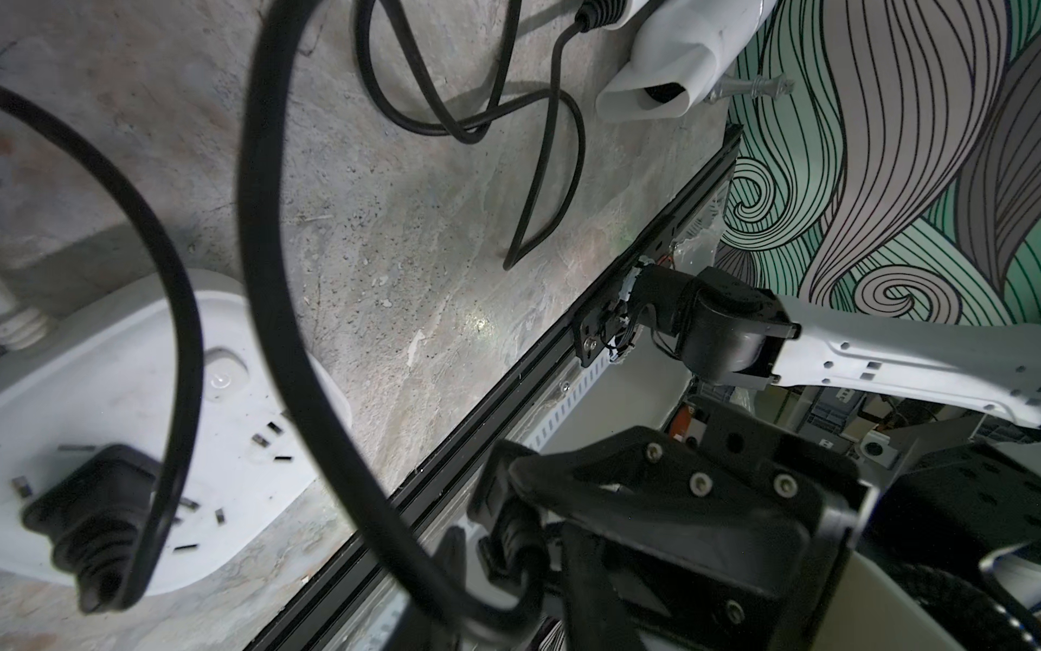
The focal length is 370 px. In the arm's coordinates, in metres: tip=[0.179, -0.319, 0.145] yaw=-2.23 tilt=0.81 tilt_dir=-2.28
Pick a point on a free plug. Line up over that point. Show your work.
Free plug: pixel (504, 524)
Spot straight below the gripper: (310, 343)
Gap right in the picture ~ 0.002 m
Gap up in the picture ~ -0.001 m
Picture right, in the arm's axes = (cos(yaw), sin(yaw)) = (cos(-2.23), sin(-2.23)) = (-0.612, -0.790)
Picture up, in the arm's axes = (-sin(yaw), cos(yaw)) = (0.790, -0.612)
Move = gap right * picture right + gap up * picture up = 0.002 * (-0.612, -0.790) + (-0.001) * (0.790, -0.612) = (-0.002, -0.001) m
Target = tip + move = (0.179, -0.319) + (-0.002, -0.001) = (0.177, -0.320) m
Distance to move = sqrt((-0.002)**2 + (-0.001)**2) = 0.002 m
Already lined up (within 0.02 m)? 0.002 < 0.02, so yes
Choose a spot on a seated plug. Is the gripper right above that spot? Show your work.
Seated plug: pixel (84, 524)
Spot straight below the gripper: (310, 343)
Gap right in the picture ~ -0.078 m
Gap up in the picture ~ 0.001 m
Picture right, in the arm's axes = (cos(yaw), sin(yaw)) = (cos(-2.23), sin(-2.23)) = (-0.612, -0.790)
Picture up, in the arm's axes = (-sin(yaw), cos(yaw)) = (0.790, -0.612)
Move = gap right * picture right + gap up * picture up = -0.078 * (-0.612, -0.790) + 0.001 * (0.790, -0.612) = (0.049, 0.061) m
Target = tip + move = (0.179, -0.319) + (0.049, 0.061) = (0.228, -0.258) m
Distance to move = sqrt(0.049**2 + 0.061**2) = 0.078 m
Lined up (within 0.02 m)? 0.078 >= 0.02, so no
